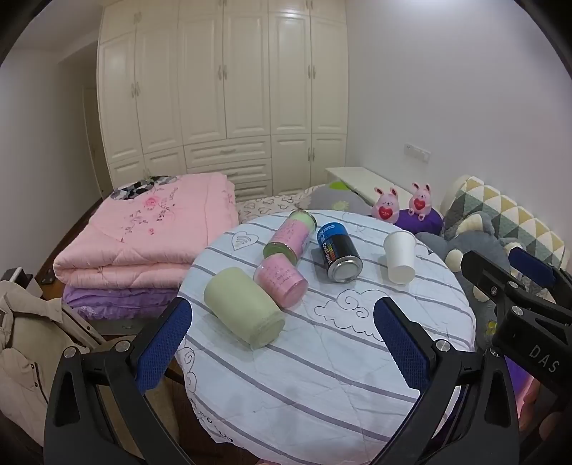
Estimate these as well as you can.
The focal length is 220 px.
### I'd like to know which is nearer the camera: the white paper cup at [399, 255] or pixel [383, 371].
pixel [383, 371]

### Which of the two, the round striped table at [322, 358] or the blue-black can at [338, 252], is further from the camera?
blue-black can

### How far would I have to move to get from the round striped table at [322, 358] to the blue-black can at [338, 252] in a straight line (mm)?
177

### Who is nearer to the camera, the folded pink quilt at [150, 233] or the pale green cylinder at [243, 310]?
pale green cylinder

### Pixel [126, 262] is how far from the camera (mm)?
725

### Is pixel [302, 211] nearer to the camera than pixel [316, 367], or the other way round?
pixel [316, 367]

